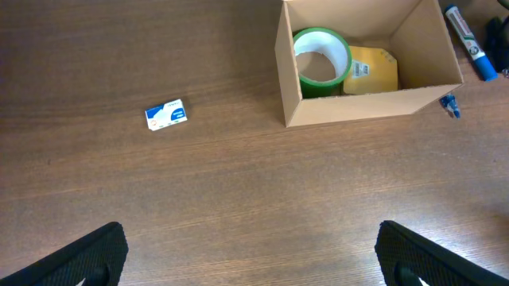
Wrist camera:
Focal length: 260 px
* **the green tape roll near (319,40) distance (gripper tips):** 34.4 centimetres
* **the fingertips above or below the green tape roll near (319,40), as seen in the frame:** below
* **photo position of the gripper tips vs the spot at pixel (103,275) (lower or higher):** higher
